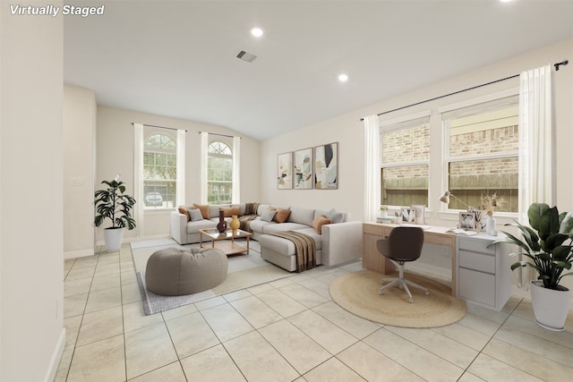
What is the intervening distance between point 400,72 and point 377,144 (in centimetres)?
123

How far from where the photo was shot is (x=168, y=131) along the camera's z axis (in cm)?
613

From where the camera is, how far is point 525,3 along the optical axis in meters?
2.23

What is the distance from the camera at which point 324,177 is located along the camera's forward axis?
5.36m

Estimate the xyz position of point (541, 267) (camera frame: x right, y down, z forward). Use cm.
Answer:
(246, 74, 230)

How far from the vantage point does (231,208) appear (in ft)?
20.6

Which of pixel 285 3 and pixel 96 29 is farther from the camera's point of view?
pixel 96 29

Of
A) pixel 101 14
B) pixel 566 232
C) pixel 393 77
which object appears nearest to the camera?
pixel 566 232

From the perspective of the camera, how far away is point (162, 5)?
8.46 feet

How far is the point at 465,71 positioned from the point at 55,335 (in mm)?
5027

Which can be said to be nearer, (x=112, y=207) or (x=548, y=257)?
(x=548, y=257)

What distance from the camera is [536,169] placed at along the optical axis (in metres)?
2.64

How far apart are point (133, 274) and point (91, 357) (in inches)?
73.6

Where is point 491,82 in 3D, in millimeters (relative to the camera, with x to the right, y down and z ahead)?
(2579, -1366, 3006)

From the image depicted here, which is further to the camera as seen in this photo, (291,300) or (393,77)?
(393,77)

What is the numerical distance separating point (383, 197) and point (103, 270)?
4749 mm

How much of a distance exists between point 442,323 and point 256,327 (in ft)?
5.67

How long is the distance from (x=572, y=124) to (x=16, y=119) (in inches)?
175

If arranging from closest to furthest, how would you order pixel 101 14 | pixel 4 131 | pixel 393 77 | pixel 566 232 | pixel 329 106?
pixel 4 131
pixel 566 232
pixel 101 14
pixel 393 77
pixel 329 106

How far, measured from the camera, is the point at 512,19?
93.8 inches

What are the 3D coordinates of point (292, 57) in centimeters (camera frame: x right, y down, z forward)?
(8, -190, 340)

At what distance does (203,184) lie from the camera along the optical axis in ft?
21.2

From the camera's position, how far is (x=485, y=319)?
2316mm
